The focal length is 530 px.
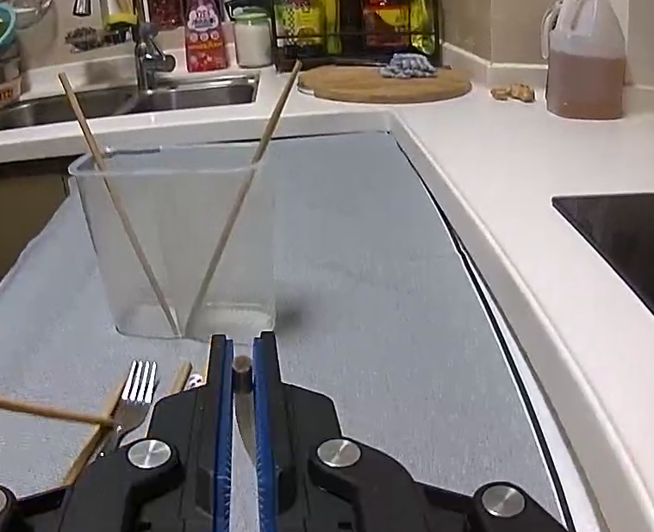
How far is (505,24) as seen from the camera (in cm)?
89.2

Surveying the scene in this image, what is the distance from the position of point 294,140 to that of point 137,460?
31.93 inches

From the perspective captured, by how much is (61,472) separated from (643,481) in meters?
0.351

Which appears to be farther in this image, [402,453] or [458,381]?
[458,381]

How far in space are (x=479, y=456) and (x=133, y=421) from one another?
238 mm

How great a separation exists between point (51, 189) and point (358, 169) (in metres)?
0.567

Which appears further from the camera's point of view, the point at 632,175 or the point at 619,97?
the point at 619,97

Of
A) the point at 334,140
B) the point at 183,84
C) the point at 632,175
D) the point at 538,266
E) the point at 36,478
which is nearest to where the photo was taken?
the point at 36,478

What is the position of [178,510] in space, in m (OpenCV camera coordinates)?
(-0.021, 0.037, 0.072)

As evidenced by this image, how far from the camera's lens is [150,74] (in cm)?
118.6

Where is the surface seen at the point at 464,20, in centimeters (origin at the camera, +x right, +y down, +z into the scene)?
(31.2, -51.5, 102.7)

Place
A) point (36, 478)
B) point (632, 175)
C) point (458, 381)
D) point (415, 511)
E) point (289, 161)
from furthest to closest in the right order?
point (289, 161), point (632, 175), point (458, 381), point (36, 478), point (415, 511)

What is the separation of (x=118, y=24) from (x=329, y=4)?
0.507m

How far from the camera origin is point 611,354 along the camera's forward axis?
1.036 ft

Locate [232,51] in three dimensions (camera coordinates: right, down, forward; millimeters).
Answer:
(-241, -569, 1308)

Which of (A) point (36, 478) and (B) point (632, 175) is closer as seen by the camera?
(A) point (36, 478)

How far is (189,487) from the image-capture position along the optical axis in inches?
3.00

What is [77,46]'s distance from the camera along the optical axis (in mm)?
1108

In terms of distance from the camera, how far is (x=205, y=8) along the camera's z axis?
3.910ft

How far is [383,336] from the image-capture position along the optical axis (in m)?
0.431

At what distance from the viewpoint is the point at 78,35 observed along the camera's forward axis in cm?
110.6

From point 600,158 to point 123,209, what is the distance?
595 millimetres

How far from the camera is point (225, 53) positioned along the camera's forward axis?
1.274 meters
